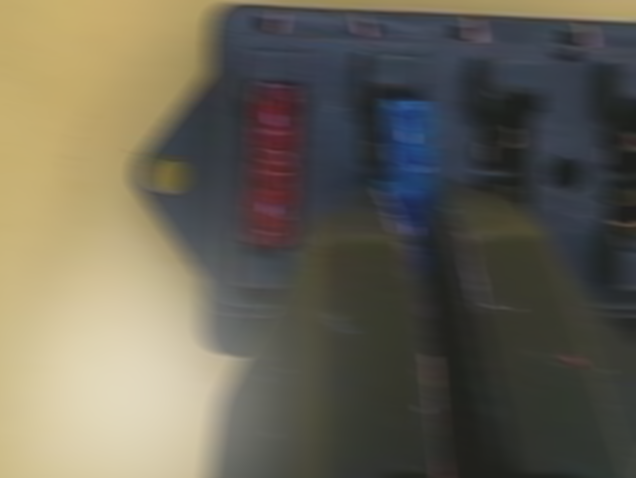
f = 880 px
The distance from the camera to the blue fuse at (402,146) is 10.6cm.
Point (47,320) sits 13.0cm from the camera.
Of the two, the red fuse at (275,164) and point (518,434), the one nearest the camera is point (518,434).
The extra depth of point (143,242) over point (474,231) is 4.8cm.
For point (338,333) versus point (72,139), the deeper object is point (72,139).
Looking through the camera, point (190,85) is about 13.3cm away.
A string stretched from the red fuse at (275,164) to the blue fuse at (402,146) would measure 1.6cm.
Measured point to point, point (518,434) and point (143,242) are 8.1cm apart.
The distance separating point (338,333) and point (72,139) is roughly 7.5cm.
